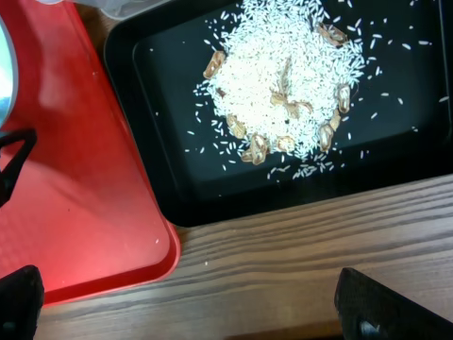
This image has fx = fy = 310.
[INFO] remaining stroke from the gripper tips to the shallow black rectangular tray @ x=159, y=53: 22.6 cm
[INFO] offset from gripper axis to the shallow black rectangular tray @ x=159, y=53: left by 2.9 cm, up by 5.2 cm
